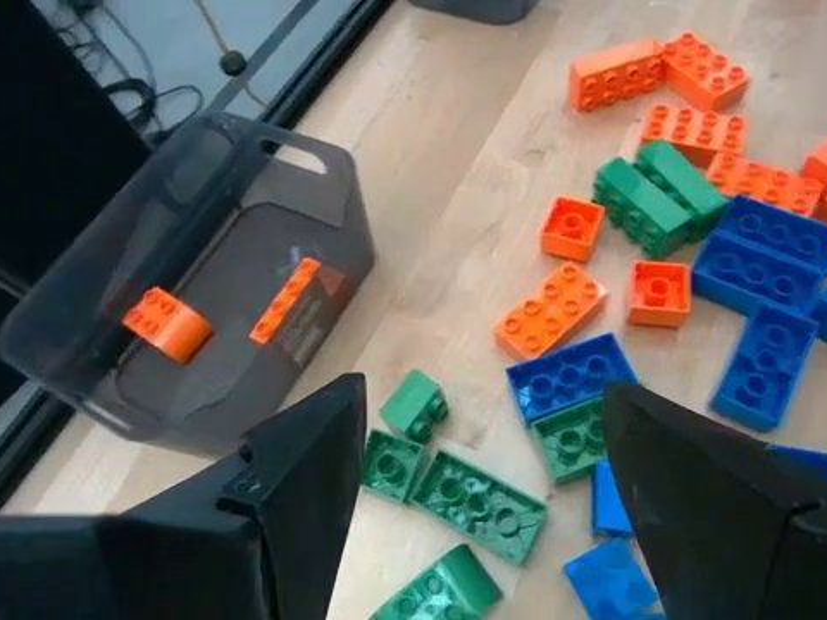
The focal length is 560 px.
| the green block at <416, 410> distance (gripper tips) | 20 centimeters. |
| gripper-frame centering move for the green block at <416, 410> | Left by 2 centimeters; down by 10 centimeters. |
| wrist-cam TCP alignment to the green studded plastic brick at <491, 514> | Right by 2 centimeters; down by 14 centimeters. |
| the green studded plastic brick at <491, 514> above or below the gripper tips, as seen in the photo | Below. |
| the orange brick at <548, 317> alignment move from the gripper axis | Right by 5 centimeters; down by 6 centimeters. |
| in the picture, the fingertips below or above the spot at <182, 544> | Above. |
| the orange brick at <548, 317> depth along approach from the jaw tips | 21 centimeters. |
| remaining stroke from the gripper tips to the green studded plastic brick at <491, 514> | 14 centimeters. |
